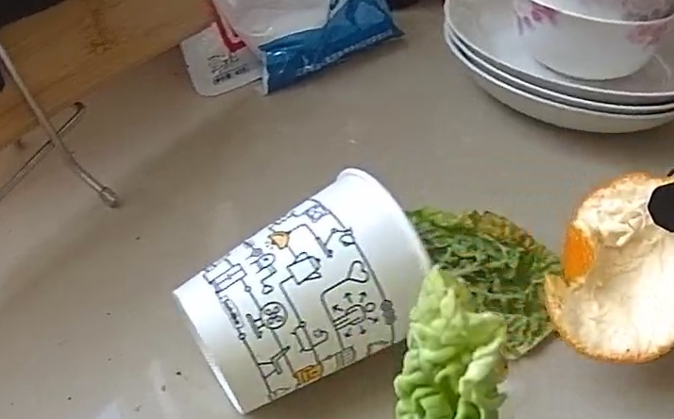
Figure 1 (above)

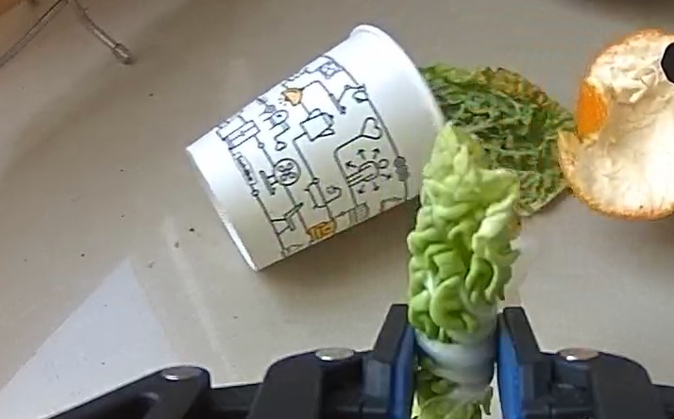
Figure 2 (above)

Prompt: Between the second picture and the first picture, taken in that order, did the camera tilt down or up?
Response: up

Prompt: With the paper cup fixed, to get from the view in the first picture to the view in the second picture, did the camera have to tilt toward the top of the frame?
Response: no

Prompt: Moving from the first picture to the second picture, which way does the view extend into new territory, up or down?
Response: down

